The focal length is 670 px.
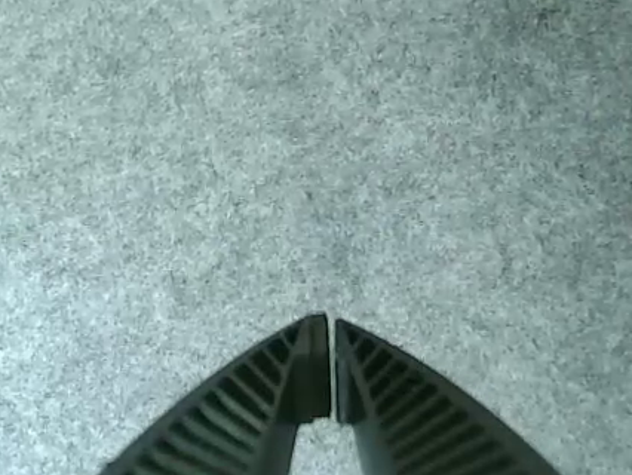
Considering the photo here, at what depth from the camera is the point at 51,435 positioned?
1.015ft

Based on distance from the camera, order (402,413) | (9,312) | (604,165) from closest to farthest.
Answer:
(402,413), (604,165), (9,312)

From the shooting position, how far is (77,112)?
0.29 metres

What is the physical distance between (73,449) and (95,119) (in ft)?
0.47

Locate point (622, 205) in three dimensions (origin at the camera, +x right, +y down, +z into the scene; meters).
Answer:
(0.115, -0.012, 0.244)

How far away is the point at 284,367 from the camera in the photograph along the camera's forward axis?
11.8 centimetres

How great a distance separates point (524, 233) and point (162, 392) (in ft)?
0.54

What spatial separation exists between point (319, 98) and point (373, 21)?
0.04 meters

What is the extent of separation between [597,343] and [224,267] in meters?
0.15

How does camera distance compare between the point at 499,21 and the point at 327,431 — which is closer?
the point at 499,21

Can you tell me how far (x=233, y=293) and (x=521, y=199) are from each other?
0.404 ft

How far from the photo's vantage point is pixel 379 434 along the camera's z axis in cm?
10.0

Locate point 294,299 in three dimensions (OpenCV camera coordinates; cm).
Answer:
(-0.9, 2.5, 27.7)

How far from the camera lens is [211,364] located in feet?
0.95

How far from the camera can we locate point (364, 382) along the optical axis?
0.11 meters

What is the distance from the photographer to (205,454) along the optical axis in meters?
0.10

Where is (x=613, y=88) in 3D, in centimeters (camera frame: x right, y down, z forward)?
(11.1, -5.6, 24.2)

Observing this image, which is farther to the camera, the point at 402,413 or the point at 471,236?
the point at 471,236

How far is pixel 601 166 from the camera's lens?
245 mm

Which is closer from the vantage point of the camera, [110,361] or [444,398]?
[444,398]

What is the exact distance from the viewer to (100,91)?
0.957 ft

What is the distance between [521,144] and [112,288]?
18.2 cm

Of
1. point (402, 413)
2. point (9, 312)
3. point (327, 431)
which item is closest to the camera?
point (402, 413)
